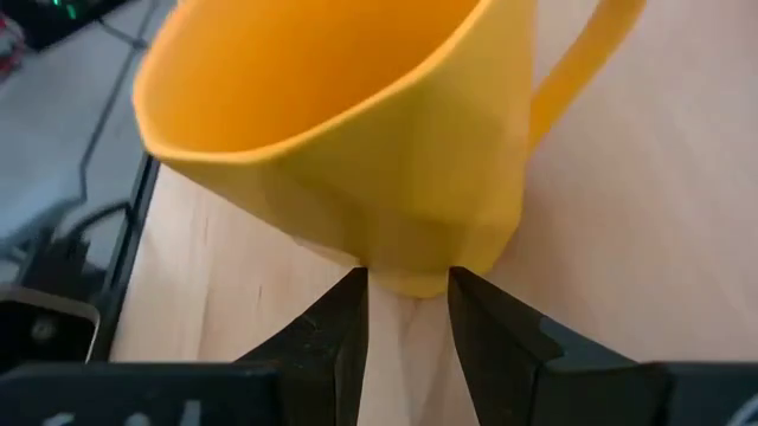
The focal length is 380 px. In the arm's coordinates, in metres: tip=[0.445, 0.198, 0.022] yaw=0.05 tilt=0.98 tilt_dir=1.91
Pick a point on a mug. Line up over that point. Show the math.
Mug: pixel (320, 152)
Spot straight below the gripper: (412, 280)
Gap right in the image ~ 0.003 m
Gap up in the image ~ -0.001 m
Image right, in the arm's axes = (cos(yaw), sin(yaw)) = (cos(0.05), sin(0.05)) = (0.999, 0.050)
Image up, in the arm's axes = (-sin(yaw), cos(yaw)) = (-0.050, 0.999)
Move = gap right * image right + gap up * image up = 0.003 * (0.999, 0.050) + (-0.001) * (-0.050, 0.999) = (0.003, -0.001) m
Goal = tip + move = (0.445, 0.198) + (0.003, -0.001) = (0.448, 0.197) m
Length of the move = sqrt(0.003**2 + (-0.001)**2) = 0.003 m
Lined up to begin with (within 0.02 m)? 0.003 < 0.02, so yes
